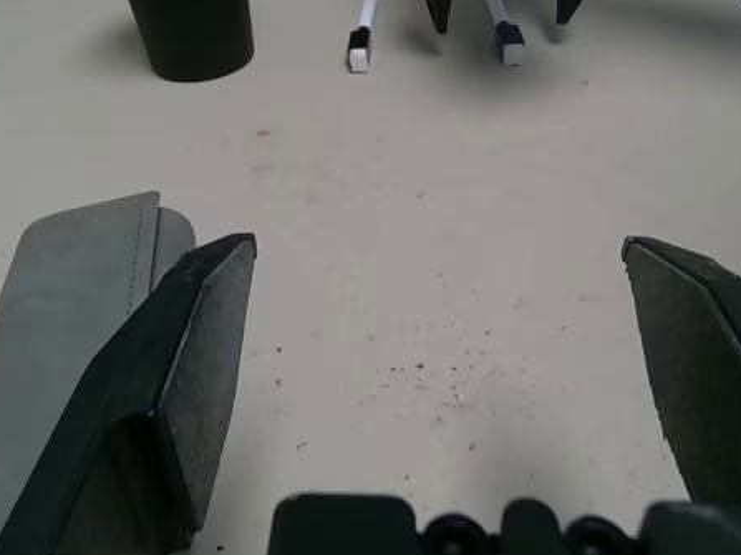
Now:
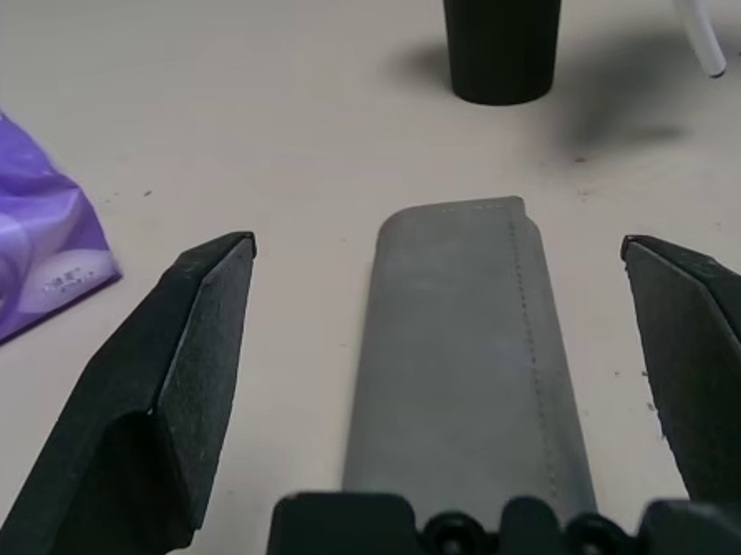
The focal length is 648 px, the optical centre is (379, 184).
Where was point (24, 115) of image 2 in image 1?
out of view
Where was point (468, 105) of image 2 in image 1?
[167, 83]
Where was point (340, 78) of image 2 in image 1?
[36, 64]
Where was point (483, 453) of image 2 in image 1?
hidden
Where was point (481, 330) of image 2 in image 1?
[88, 342]
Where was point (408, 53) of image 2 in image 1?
[110, 31]
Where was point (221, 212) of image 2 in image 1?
out of view
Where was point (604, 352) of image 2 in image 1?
[246, 332]
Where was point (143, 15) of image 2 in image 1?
out of view
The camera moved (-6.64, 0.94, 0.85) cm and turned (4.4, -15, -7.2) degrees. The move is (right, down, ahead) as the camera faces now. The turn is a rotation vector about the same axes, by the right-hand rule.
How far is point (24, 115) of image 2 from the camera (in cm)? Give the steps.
Match in image 1: out of view, so can't triangulate
Depth ≈ 42.7 cm
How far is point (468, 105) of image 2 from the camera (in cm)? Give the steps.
Match in image 1: (167, 83)
Lens distortion: small
Corrected for the turn = (167, 83) rotated by (-4.4, 15, 7.2) degrees = (355, 123)
Parallax in x = 355 − 468 = -113 px
Pixels from centre = 355 − 379 = -24 px
Depth = (focal length × move right − pixels from centre × move ahead) ÷ parallax = (648 × (-6.64) − (-24) × 0.85) ÷ (-113) = (-4302.72 − (-20.4)) ÷ (-113) = -4282.32 ÷ (-113) = 37.9 cm
